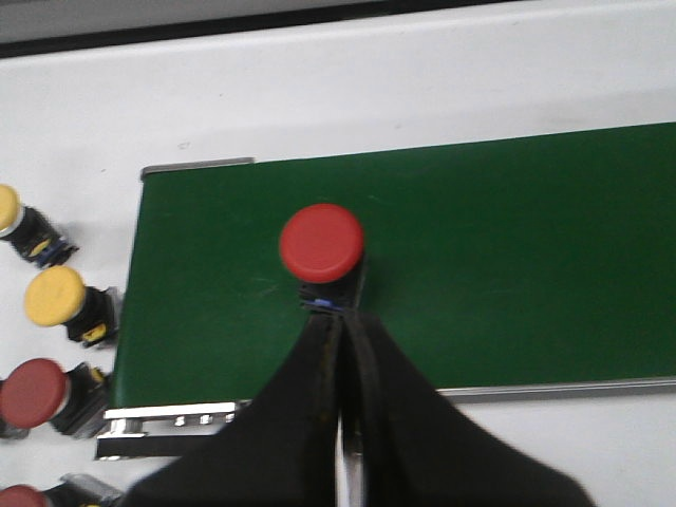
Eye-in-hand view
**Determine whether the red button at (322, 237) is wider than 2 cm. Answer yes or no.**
yes

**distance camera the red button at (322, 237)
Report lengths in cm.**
~24.1 cm

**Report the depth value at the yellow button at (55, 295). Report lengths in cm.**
~31.8 cm

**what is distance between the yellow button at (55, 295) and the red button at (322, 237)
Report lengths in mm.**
~186 mm

